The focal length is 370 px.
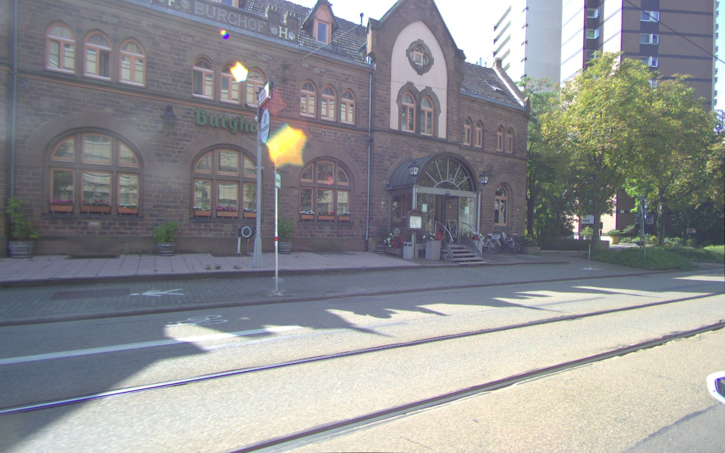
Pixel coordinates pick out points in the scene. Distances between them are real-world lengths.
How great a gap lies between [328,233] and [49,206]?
30.5 ft

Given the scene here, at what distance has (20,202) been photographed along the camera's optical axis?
35.5 ft

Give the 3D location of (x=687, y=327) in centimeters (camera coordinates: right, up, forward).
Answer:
(531, -155, 612)

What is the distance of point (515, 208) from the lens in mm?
21816

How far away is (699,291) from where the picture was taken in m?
9.95

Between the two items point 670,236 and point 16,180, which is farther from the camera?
point 670,236

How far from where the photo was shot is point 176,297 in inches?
301

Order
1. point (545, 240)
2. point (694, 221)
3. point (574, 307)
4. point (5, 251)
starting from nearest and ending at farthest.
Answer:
point (574, 307), point (5, 251), point (545, 240), point (694, 221)

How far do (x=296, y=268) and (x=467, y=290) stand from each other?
4.86m

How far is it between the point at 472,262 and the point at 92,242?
13.1m

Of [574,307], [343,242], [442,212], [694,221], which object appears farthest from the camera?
[694,221]

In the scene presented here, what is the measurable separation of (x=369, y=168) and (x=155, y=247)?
886 centimetres

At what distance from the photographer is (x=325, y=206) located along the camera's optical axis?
637 inches

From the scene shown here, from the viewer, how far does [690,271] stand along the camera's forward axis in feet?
52.3

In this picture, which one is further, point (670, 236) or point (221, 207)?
point (670, 236)

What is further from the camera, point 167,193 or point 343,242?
point 343,242

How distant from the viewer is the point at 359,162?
16.6 m

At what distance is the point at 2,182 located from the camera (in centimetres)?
1041

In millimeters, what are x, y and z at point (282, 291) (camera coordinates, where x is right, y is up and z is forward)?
(-1880, -1367, 8449)

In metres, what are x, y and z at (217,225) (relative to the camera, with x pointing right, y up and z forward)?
(-5.41, 0.15, 13.61)

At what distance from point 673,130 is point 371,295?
16971mm

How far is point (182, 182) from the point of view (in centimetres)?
1297

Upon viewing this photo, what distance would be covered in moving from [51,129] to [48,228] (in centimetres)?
288
